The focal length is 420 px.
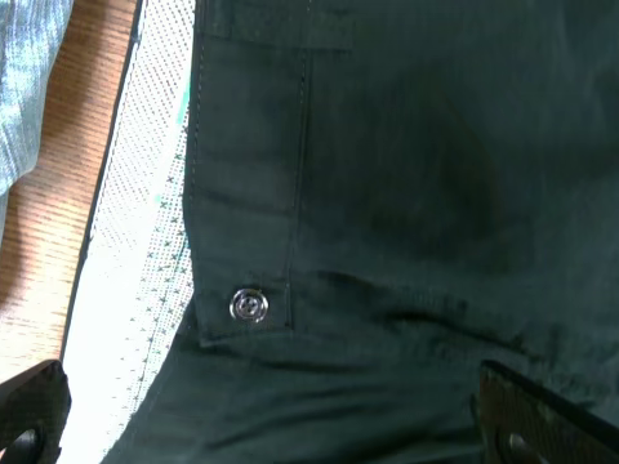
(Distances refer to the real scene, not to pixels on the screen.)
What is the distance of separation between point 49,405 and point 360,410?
0.496ft

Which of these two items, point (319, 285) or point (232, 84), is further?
point (319, 285)

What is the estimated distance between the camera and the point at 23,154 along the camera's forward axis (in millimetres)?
113

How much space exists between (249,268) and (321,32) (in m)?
0.091

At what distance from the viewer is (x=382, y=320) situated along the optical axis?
0.630 ft

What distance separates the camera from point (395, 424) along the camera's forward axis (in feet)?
0.693

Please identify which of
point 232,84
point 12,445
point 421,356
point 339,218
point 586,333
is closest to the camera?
point 12,445

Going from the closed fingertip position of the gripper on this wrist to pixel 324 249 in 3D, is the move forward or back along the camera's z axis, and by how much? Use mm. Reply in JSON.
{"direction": "forward", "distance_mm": 79}

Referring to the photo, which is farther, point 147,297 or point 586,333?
point 586,333

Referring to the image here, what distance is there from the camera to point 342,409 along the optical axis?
0.199 m

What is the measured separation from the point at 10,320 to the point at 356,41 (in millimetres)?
168

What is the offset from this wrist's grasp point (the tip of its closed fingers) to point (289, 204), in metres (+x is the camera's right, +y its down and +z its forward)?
(0.001, -0.045, 0.070)

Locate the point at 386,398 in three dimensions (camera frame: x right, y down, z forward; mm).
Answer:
(37, 80, 204)

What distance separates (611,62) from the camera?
7.07 inches

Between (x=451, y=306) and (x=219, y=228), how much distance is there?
0.113m

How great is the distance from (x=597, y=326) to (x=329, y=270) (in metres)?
0.149

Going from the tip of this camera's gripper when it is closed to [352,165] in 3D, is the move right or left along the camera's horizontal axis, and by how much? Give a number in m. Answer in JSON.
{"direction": "right", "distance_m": 0.026}

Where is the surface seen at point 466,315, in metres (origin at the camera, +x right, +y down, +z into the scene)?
(0.073, 0.039, 0.202)

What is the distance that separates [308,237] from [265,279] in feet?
0.080

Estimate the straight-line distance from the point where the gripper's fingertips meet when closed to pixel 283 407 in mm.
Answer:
106

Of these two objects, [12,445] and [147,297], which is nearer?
[12,445]

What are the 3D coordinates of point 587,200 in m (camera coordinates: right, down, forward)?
(0.125, -0.014, 0.199)

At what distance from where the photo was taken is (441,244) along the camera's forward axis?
18.9 cm

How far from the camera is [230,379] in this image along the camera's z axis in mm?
181

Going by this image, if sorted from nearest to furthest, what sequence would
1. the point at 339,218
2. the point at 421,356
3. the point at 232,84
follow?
the point at 232,84 < the point at 339,218 < the point at 421,356

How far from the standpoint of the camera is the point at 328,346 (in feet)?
0.613

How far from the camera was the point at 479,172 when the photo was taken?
0.182 metres
